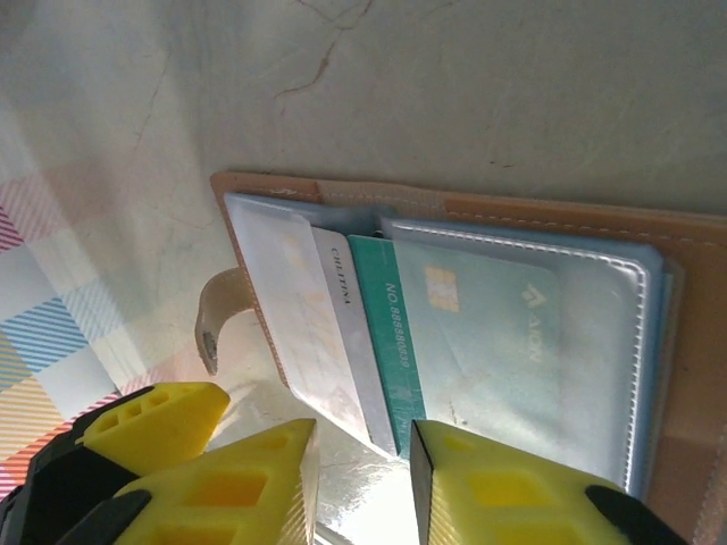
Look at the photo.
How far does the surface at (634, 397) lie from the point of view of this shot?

Roughly 8.2 centimeters

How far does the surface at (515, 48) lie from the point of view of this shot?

Roughly 7.8 centimeters

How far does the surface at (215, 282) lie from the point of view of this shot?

Roughly 18.4 centimeters

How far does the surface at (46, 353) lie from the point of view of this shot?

Roughly 65.5 centimeters

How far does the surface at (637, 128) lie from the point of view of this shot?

Roughly 7.2 centimeters

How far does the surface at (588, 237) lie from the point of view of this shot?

Roughly 7.7 centimeters

